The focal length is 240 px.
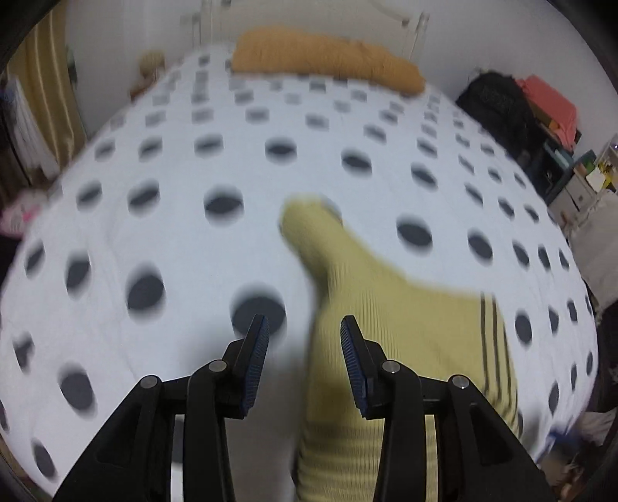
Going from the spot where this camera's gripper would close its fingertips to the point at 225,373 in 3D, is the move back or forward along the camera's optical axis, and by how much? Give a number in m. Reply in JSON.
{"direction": "back", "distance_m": 0.059}

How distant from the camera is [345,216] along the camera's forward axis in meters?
0.327

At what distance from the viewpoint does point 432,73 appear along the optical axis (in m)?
1.191

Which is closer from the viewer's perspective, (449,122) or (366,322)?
(366,322)

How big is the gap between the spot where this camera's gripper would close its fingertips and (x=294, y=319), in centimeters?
11.3

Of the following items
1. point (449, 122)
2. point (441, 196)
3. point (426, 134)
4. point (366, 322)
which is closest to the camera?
point (366, 322)

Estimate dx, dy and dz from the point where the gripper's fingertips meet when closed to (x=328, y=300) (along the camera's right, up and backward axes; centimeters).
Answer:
(2.3, -0.3, -8.7)

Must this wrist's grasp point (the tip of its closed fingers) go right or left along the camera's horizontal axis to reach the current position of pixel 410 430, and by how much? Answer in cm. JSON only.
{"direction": "right", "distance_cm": 2.8}

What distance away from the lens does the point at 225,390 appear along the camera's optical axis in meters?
0.068

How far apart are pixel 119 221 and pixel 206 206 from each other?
5.73 inches

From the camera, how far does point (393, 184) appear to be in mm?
385

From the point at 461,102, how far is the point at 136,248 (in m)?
1.998

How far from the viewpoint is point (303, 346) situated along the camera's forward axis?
225mm

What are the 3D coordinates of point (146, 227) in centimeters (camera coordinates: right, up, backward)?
(-21.8, 4.4, -27.7)

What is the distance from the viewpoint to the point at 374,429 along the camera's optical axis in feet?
0.475

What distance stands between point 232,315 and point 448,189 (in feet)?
1.477

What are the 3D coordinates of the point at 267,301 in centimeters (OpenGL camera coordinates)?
(-3.9, -4.4, -24.8)

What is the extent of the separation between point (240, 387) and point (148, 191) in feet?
1.205

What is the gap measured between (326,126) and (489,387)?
0.561 m

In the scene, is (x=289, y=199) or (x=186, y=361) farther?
(x=289, y=199)

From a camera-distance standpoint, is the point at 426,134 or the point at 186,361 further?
the point at 426,134

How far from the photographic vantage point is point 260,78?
2.239 ft

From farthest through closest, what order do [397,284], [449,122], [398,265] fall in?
[449,122] > [398,265] > [397,284]

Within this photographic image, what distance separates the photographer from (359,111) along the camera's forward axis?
1.863ft

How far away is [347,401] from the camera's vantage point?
6.39 inches

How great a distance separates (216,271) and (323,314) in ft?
0.436

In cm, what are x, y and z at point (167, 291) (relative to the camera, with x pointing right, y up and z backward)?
(-15.3, -3.6, -23.6)
